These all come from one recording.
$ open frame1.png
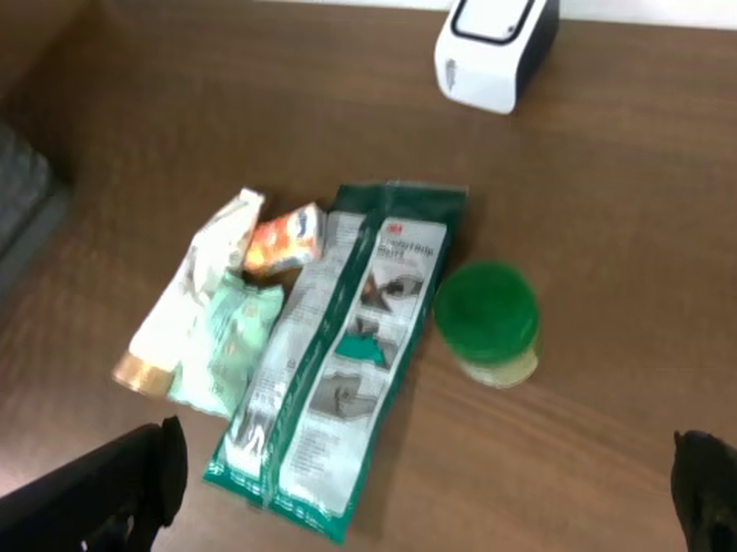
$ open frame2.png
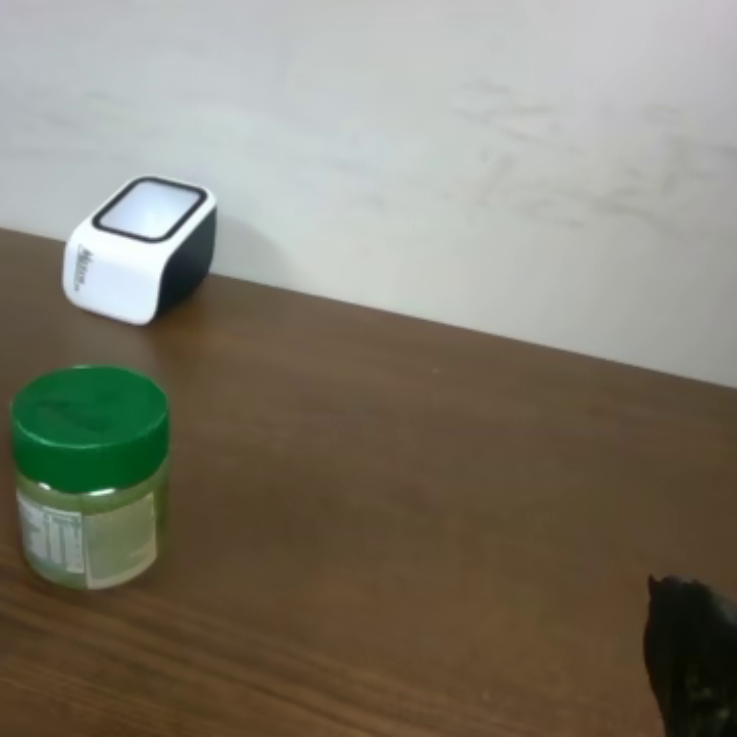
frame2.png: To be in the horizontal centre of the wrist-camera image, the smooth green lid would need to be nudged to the right.
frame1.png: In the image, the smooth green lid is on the right.
